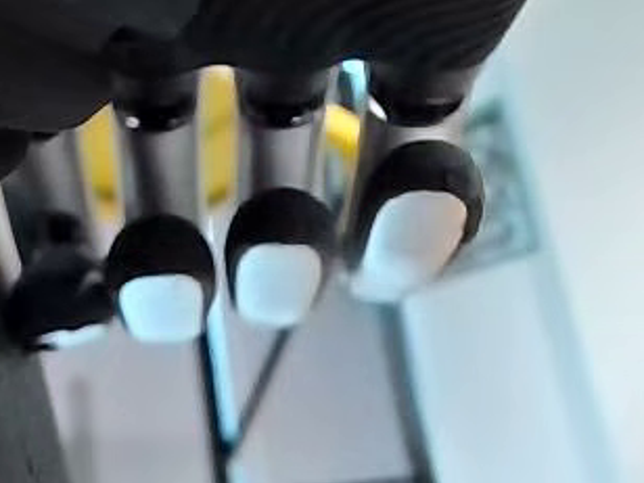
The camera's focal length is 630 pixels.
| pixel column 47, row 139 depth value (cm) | 10.8 |
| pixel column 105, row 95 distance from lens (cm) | 7.5 |
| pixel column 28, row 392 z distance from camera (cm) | 10.9 |
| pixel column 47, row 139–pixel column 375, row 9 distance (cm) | 6.0 |
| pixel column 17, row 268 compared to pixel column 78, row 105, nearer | pixel column 78, row 105 |
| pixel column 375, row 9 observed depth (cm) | 8.2 |
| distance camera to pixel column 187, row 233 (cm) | 11.0 |
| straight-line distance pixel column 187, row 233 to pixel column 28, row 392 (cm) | 4.3 |
